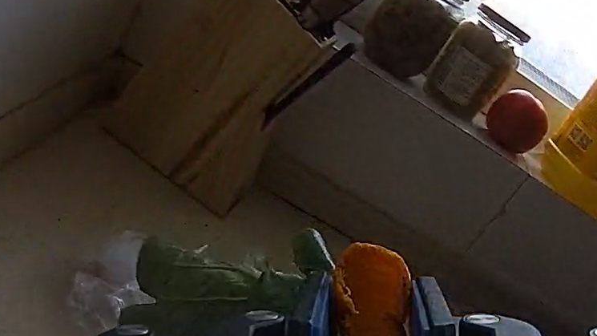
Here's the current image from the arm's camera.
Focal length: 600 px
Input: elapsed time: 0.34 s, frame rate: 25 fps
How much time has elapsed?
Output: 0.34 s
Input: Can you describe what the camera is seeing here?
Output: The view is tilted and shows a pale counter corner with a wooden block, a tiled ledge by a bright window, and some jars and other items on the ledge. At the bottom, the gripper's jaws are around an orange object, with something green and leafy and some clear plastic beside it.
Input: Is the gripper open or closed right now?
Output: It looks partly open, with its jaws on either side of an orange object.
Input: How far away from the viewer does the tomato near (518, 119) sit? A rough figure will do. Say it as you would aloud.
Output: six hundred sixty-one millimetres
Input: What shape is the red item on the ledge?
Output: It is round, like a ball.
Input: Tell me how wide the tomato near (518, 119) is. A rough figure will do. Say it as you would aloud.
Output: seventy-one millimetres
